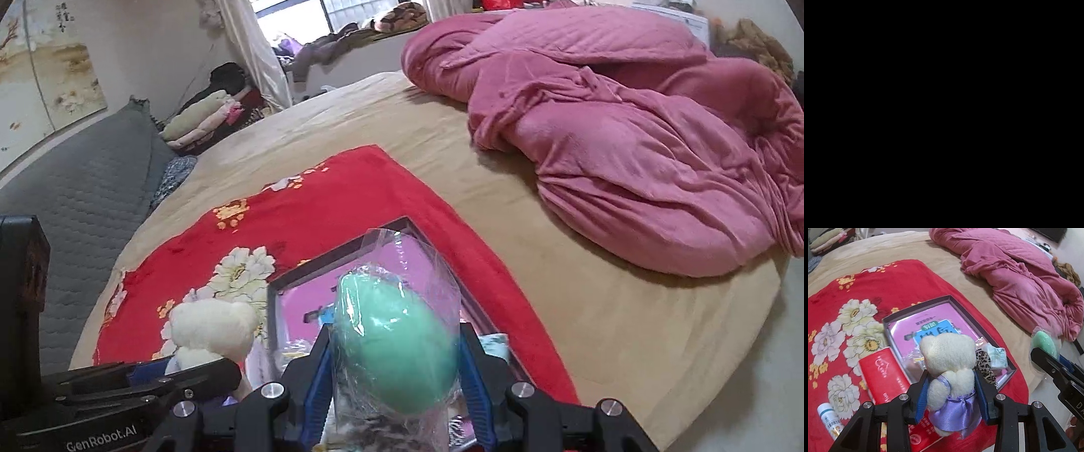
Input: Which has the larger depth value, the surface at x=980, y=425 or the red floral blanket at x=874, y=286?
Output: the red floral blanket at x=874, y=286
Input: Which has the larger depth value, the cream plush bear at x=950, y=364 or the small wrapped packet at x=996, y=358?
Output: the small wrapped packet
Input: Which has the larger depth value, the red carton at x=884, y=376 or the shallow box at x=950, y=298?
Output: the shallow box
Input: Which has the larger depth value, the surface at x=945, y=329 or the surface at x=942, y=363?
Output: the surface at x=945, y=329
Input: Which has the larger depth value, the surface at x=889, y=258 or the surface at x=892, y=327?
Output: the surface at x=889, y=258
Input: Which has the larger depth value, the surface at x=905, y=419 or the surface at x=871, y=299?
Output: the surface at x=871, y=299
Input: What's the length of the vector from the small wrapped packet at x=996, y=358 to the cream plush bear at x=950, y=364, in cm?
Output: about 19.0 centimeters
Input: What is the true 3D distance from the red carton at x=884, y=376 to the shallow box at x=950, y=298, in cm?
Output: about 31.3 centimeters
